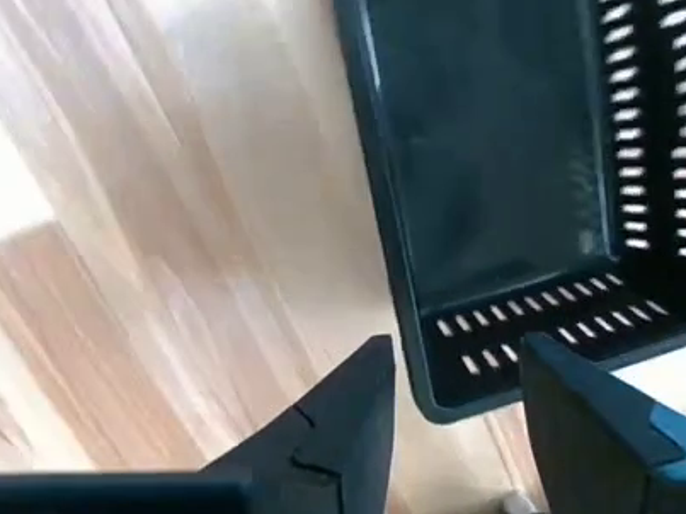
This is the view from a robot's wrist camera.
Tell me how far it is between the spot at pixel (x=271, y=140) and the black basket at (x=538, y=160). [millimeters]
99 millimeters

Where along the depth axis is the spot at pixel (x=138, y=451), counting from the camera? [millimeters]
207 millimeters

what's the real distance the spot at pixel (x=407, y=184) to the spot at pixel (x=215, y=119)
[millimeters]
69 millimeters

